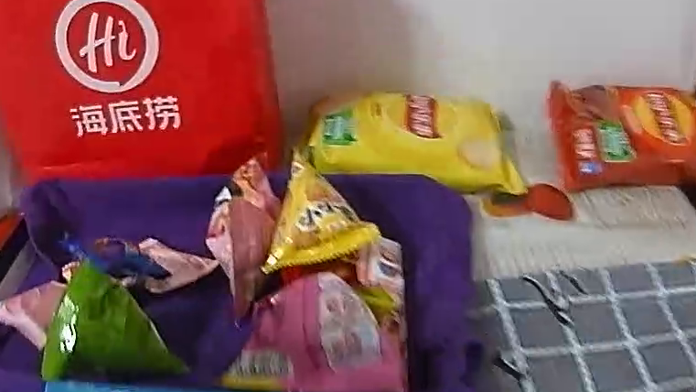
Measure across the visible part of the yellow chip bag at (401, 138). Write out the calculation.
True size ≈ 16.3 cm
Edges: (312, 130), (503, 149)
Size in pixels = √((503 − 312)² + (149 − 130)²) = 192 px
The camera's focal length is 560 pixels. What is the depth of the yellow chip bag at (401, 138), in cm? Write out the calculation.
Depth = focal length × true size ÷ size in pixels = 560 × 16.3 ÷ 192 = 47.5 cm
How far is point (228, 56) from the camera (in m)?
0.38
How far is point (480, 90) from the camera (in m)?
0.52
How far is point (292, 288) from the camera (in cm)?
29.7
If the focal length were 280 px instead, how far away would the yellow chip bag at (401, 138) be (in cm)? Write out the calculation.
Depth = focal length × true size ÷ size in pixels = 280 × 16.3 ÷ 192 = 23.8 cm
